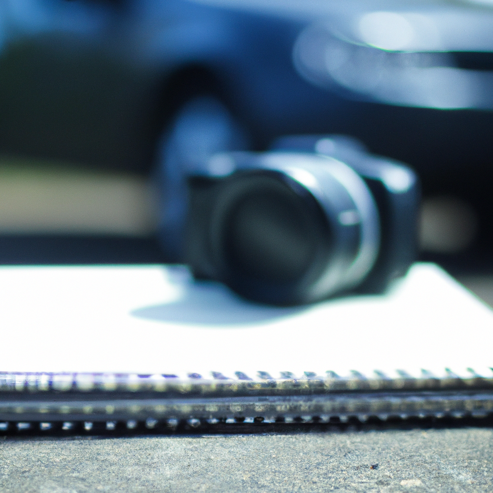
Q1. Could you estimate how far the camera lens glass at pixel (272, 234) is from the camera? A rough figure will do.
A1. It's 40 centimetres away.

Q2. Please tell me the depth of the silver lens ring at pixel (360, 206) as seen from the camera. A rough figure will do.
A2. I'd say 39 centimetres.

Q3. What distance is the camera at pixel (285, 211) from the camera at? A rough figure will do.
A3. Its depth is about 39 centimetres.

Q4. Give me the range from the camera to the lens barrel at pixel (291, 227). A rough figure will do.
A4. It's 39 centimetres away.

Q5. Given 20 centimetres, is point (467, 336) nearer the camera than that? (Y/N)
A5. N

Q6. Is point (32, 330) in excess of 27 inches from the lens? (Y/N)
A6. N

